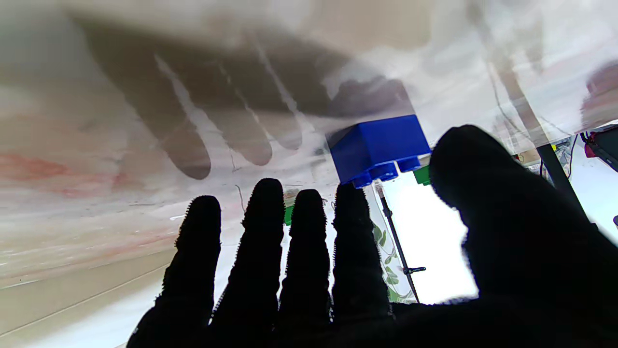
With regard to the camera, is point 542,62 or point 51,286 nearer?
point 542,62

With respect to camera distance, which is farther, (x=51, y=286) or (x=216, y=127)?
(x=51, y=286)

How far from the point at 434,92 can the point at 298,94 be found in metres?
0.060

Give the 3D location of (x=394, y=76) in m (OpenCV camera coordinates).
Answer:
(0.029, -0.029, 0.080)

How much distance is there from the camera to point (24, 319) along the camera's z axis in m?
0.338

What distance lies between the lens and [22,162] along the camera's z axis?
68mm

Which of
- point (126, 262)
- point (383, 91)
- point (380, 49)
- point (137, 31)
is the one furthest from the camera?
point (126, 262)

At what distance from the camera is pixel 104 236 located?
19.5 centimetres

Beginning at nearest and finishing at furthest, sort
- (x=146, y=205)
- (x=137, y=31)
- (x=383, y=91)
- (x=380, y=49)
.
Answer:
(x=137, y=31), (x=380, y=49), (x=383, y=91), (x=146, y=205)

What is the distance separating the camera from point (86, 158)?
7.6 centimetres

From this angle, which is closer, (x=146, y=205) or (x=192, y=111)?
(x=192, y=111)

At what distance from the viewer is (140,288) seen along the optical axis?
17.57 inches

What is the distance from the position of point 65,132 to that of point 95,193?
53mm

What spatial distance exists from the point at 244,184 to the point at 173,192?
4.0 centimetres

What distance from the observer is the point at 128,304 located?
0.425 m

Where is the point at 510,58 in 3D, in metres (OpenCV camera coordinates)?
(0.073, -0.040, 0.091)

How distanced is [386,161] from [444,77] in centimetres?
3.5

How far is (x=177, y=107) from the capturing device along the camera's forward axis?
0.064 meters

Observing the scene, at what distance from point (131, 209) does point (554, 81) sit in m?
0.232

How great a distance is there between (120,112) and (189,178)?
61 millimetres

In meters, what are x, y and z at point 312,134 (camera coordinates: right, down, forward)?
(0.005, -0.016, 0.108)

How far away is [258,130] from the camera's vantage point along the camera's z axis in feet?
0.296

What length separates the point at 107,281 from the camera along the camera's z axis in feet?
1.374
